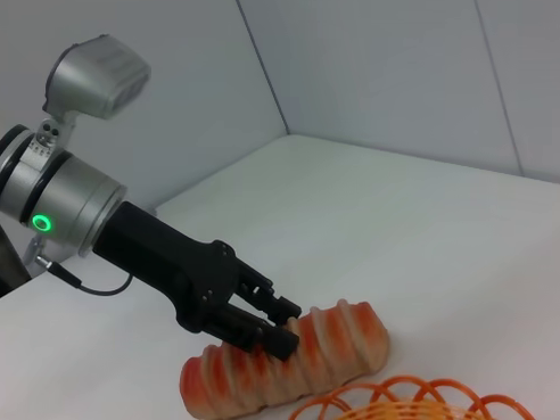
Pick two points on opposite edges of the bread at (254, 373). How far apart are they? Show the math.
True size ≈ 14.5 cm
Edges: (182, 400), (383, 327)
Size in the image = sqrt((383 - 182)^2 + (400 - 327)^2) = 214 px
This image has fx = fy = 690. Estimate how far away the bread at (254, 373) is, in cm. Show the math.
Distance = focal length * true size / size in the image = 690 * 14.5 / 214 = 46.8 cm
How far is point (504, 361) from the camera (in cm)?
42.9
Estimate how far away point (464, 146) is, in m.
0.683
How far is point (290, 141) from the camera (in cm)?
97.8
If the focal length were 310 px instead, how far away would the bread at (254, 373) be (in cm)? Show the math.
Distance = focal length * true size / size in the image = 310 * 14.5 / 214 = 21.0 cm
